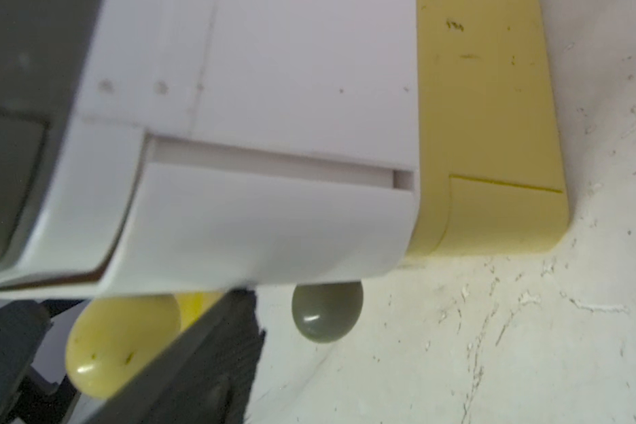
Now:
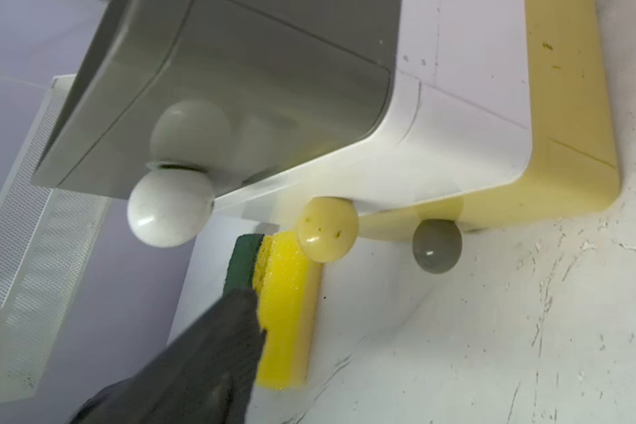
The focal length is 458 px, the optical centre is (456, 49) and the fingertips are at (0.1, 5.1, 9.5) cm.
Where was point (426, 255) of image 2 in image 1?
[309, 321]
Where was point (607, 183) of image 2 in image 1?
[548, 218]
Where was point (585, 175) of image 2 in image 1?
[513, 215]
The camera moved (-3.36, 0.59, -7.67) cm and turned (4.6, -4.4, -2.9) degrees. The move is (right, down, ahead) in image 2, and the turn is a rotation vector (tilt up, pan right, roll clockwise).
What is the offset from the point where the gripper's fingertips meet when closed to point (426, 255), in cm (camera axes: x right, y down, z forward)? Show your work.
Match in image 1: (309, 321)
Lens distortion: small
With the camera's turn undone = (309, 321) rotated by (-4.6, 4.4, 2.9) degrees = (326, 359)
Disparity in y = 359 − 255 = 104 px
Pixels from centre = 359 − 49 = 310 px
Depth = (focal length × move down − pixels from centre × move ahead) / disparity = (458 × 0.59 − 310 × (-7.67)) / 104 = (270.22 − (-2377.7)) / 104 = 2647.92 / 104 = 25.5 cm
Right of the camera ≈ -1.6 cm
Down from the camera ≈ 10.7 cm
Offset = (right, down, depth) − fingertips = (-1.6, 10.7, 25.5) − (0.1, 5.1, 9.5) = (-1.7, 5.6, 16.0) cm
Between the fingers? no
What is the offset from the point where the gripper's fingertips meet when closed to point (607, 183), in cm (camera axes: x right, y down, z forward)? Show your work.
Match in image 1: (548, 218)
Lens distortion: small
With the camera's turn undone = (548, 218) rotated by (-4.6, 4.4, 2.9) degrees = (579, 270)
Disparity in y = 270 − 183 = 87 px
Pixels from centre = 270 − 49 = 221 px
Depth = (focal length × move down − pixels from centre × move ahead) / disparity = (458 × 0.59 − 221 × (-7.67)) / 87 = (270.22 − (-1695.07)) / 87 = 1965.29 / 87 = 22.6 cm
Right of the camera ≈ 7.5 cm
Down from the camera ≈ 6.2 cm
Offset = (right, down, depth) − fingertips = (7.5, 6.2, 22.6) − (0.1, 5.1, 9.5) = (7.4, 1.1, 13.1) cm
Between the fingers? no
